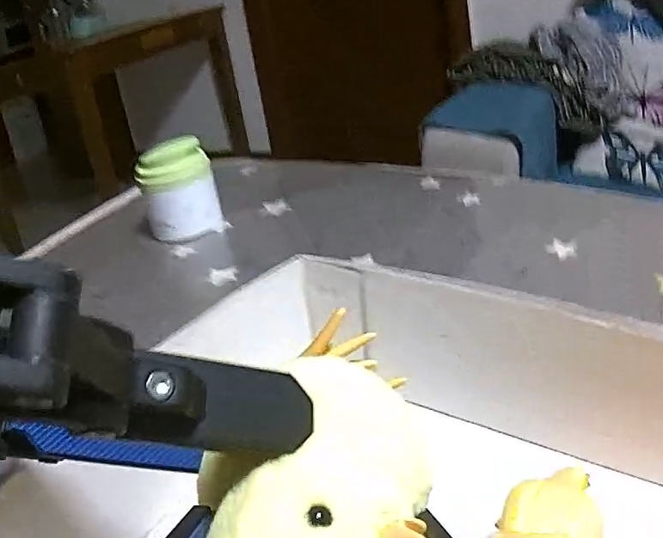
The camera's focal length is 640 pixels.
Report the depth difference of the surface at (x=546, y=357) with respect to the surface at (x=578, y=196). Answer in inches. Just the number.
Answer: -10.5
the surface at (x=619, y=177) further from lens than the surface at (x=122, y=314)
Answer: Yes.
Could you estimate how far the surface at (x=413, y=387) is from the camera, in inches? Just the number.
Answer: 10.9
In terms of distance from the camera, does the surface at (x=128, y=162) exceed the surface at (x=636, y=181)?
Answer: Yes.
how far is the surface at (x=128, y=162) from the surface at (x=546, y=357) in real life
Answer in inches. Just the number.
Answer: 116.7
